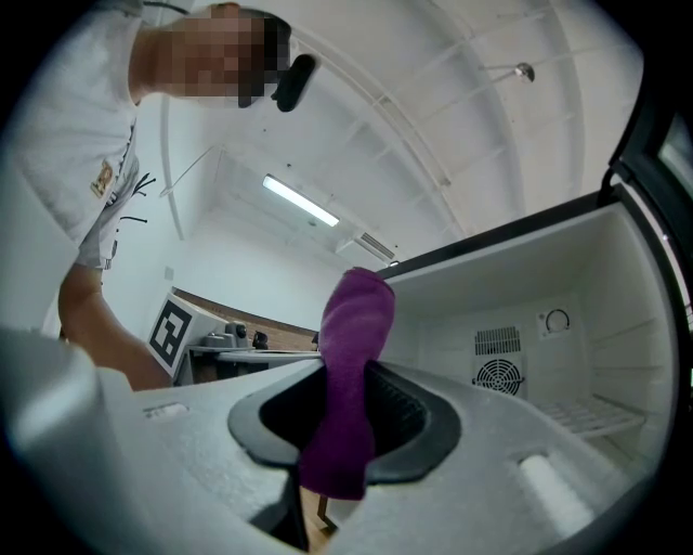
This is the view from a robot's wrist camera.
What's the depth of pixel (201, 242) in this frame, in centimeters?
Close to 245.5 centimeters.

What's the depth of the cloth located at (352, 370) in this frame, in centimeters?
Close to 9.4 centimeters.

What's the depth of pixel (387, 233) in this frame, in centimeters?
Close to 342.5 centimeters.

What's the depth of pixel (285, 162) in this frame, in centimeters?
Close to 226.0 centimeters.

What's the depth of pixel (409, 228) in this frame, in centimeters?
Close to 320.3 centimeters.

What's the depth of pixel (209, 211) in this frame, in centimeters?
Close to 263.4 centimeters.

